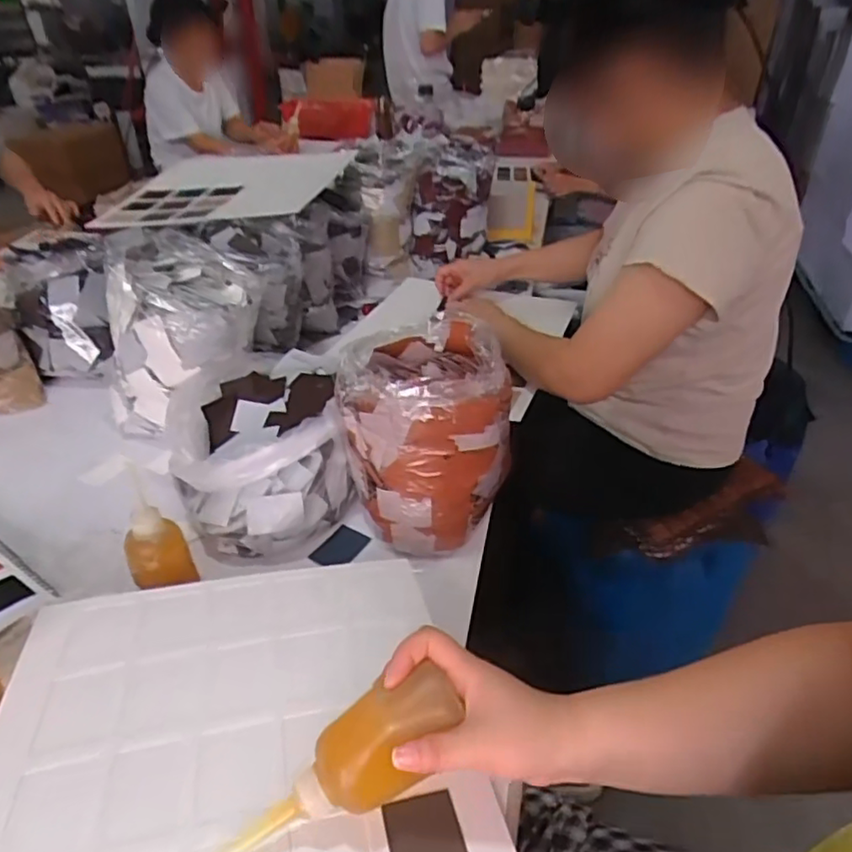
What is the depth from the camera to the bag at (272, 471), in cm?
80.8
